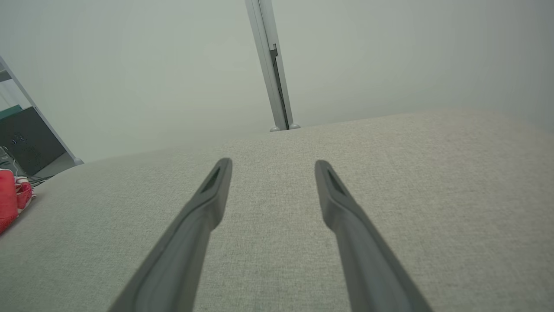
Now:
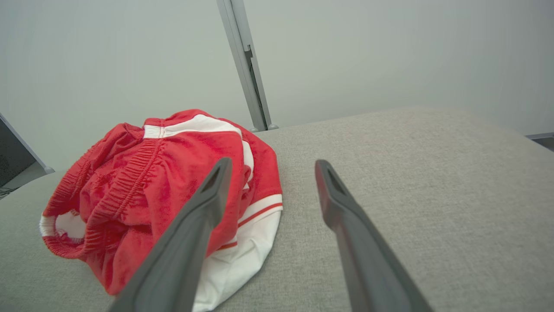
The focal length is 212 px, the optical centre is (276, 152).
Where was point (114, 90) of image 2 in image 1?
[142, 87]
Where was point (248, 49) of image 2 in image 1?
[274, 48]
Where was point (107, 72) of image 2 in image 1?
[137, 69]
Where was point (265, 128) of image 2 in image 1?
[287, 127]
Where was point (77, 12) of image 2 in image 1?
[111, 11]
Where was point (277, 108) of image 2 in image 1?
[299, 107]
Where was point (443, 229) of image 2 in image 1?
[487, 235]
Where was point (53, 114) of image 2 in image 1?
[84, 108]
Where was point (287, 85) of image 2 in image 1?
[311, 84]
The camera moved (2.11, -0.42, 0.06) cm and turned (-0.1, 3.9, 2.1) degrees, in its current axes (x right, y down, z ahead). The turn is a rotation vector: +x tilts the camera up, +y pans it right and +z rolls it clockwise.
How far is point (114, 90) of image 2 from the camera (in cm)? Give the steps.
Match in image 1: (142, 87)
Lens distortion: small
With the camera's turn undone = (142, 87) rotated by (0.1, -3.9, -2.1) degrees = (118, 89)
Parallax in x = 118 - 114 = 4 px, too small to triangulate
Depth ≈ 69.7 cm
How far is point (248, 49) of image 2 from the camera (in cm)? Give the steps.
Match in image 1: (274, 48)
Lens distortion: small
With the camera's turn undone = (274, 48) rotated by (0.1, -3.9, -2.1) degrees = (256, 48)
Parallax in x = 256 - 248 = 8 px, too small to triangulate
Depth ≈ 61.4 cm
